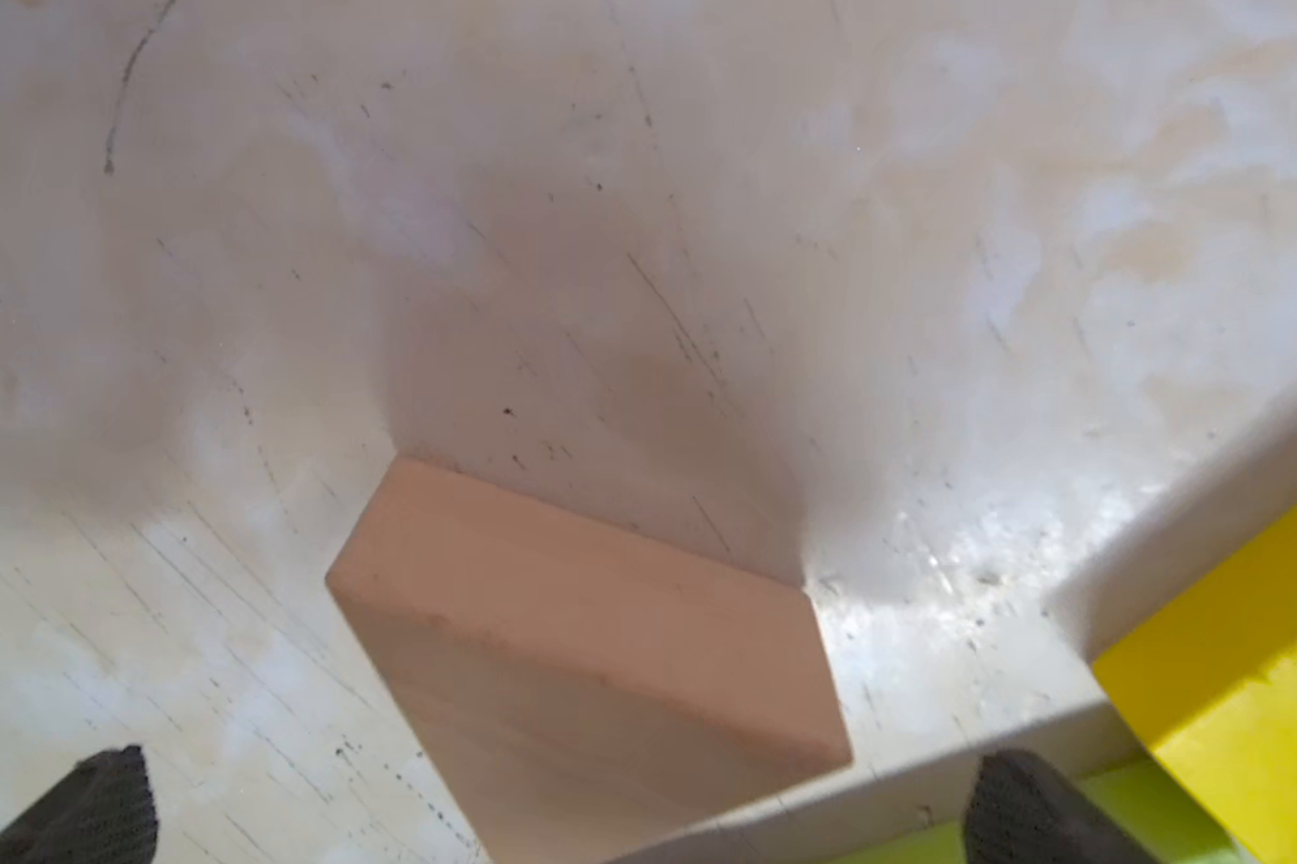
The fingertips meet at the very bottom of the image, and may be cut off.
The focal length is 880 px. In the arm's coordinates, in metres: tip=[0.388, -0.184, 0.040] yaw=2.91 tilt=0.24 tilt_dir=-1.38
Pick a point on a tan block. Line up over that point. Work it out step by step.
Tan block: at (587, 659)
Spot straight below the gripper: (544, 805)
Offset right in the picture ~ 0.006 m
Offset up in the picture ~ 0.016 m
Picture right, in the arm's axes = (cos(yaw), sin(yaw)) = (cos(2.91), sin(2.91)) = (-0.973, 0.230)
Picture up, in the arm's axes = (-sin(yaw), cos(yaw)) = (-0.230, -0.973)
Move = offset right * picture right + offset up * picture up = 0.006 * (-0.973, 0.230) + 0.016 * (-0.230, -0.973) = (-0.010, -0.014) m
New position = tip + move = (0.388, -0.184) + (-0.010, -0.014) = (0.378, -0.198) m
Distance to move = sqrt((-0.010)**2 + (-0.014)**2) = 0.017 m
Lined up before the move (within 0.02 m)? 0.017 < 0.02, so yes
